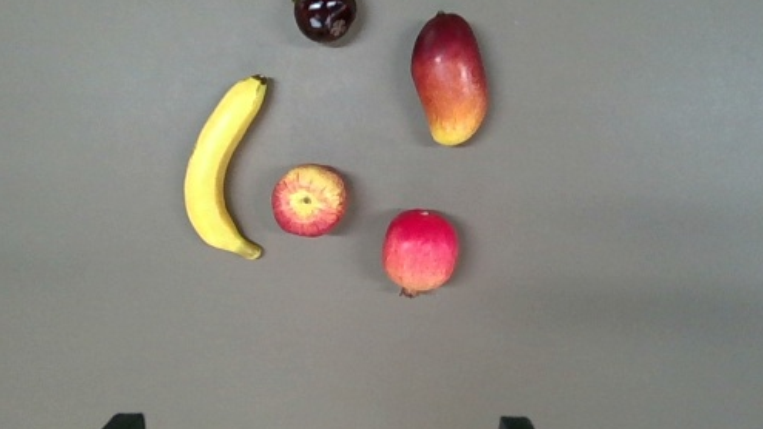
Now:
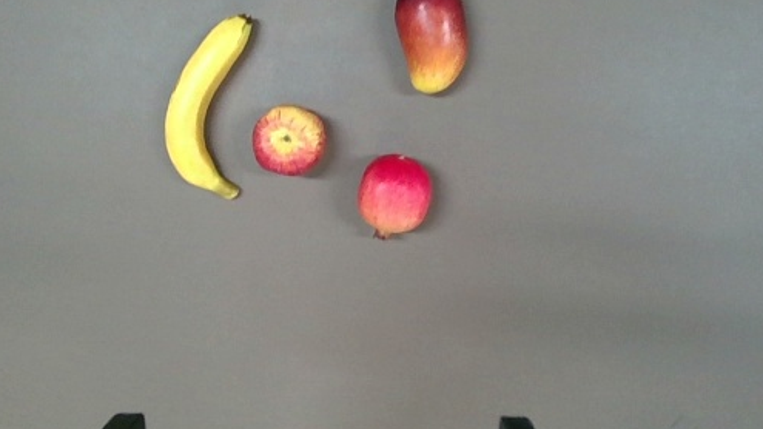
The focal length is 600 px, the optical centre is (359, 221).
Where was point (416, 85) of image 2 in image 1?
[437, 138]
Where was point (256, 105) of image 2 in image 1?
[275, 164]
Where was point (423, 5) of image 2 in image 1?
[439, 57]
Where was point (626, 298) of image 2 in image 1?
[670, 347]
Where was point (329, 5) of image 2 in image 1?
[343, 60]
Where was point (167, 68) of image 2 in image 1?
[184, 131]
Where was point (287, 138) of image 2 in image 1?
[307, 199]
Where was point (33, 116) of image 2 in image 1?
[54, 185]
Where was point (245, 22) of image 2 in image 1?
[260, 83]
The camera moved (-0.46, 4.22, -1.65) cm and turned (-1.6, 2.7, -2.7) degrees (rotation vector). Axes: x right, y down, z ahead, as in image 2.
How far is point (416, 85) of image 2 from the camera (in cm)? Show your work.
In image 1: (437, 138)
Lens distortion: small
Without the rotation = (437, 138) rotated by (1.6, -2.7, 2.7) degrees = (413, 124)
Shift in y = 124 − 85 = 39 px
Pixels from centre = 124 − 221 = -97 px
Depth = (focal length × move down − pixels from centre × move ahead) / shift = (600 × 4.22 − (-97) × (-1.65)) / 39 = (2532 − 160.05) / 39 = 2371.95 / 39 = 60.8 cm
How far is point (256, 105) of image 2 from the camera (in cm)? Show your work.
In image 1: (275, 164)
Lens distortion: small
Without the rotation = (275, 164) rotated by (1.6, -2.7, 2.7) degrees = (249, 142)
Shift in y = 142 − 105 = 37 px
Pixels from centre = 142 − 221 = -79 px
Depth = (focal length × move down − pixels from centre × move ahead) / shift = (600 × 4.22 − (-79) × (-1.65)) / 37 = (2532 − 130.35) / 37 = 2401.65 / 37 = 64.9 cm
